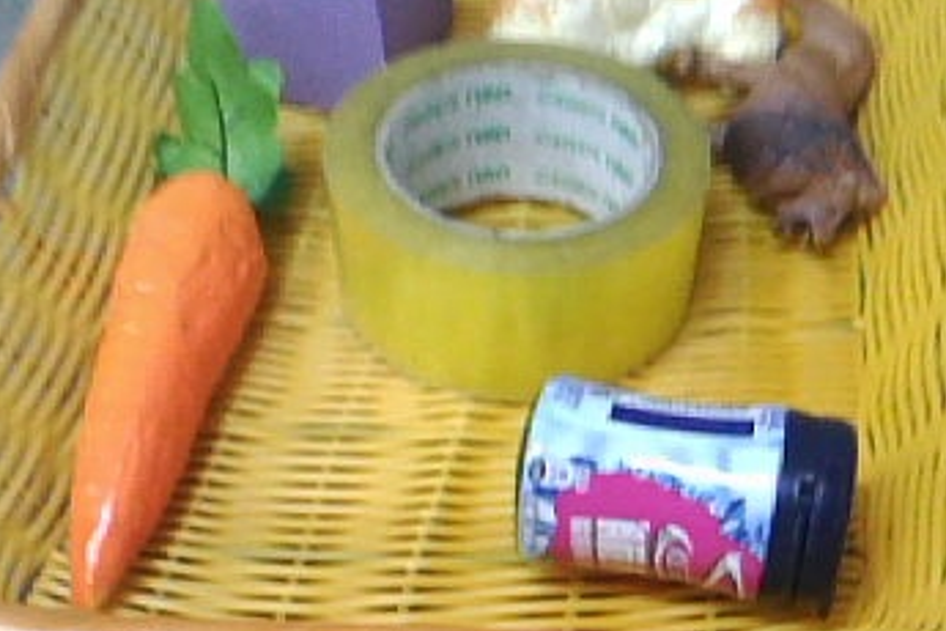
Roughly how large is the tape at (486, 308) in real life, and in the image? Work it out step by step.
True span ≈ 9.9 cm
Opposite edges: (335, 220), (700, 220)
Span in pixels = 700 - 335 = 365 px
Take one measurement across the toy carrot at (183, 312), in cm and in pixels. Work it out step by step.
True span ≈ 3.6 cm
Opposite edges: (112, 292), (243, 330)
Span in pixels = √((243 - 112)² + (330 - 292)²) = 136 px
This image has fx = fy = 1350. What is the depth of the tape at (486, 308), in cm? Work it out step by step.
Distance = focal length · true span / span in pixels = 1350 · 9.9 / 365 = 36.6 cm
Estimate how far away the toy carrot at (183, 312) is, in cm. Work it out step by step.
Distance = focal length · true span / span in pixels = 1350 · 3.6 / 136 = 35.7 cm
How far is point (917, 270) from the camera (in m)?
0.383
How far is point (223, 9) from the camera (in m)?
0.438
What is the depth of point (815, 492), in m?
0.308
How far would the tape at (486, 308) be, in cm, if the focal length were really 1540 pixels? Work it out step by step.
Distance = focal length · true span / span in pixels = 1540 · 9.9 / 365 = 41.8 cm
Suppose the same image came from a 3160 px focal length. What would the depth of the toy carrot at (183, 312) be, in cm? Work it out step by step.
Distance = focal length · true span / span in pixels = 3160 · 3.6 / 136 = 83.6 cm
